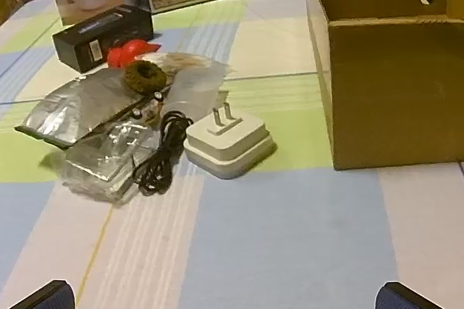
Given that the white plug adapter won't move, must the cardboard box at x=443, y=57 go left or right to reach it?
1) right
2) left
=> 2
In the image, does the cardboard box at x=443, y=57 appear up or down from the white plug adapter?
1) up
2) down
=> 1
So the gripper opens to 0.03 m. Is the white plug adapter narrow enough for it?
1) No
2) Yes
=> 1
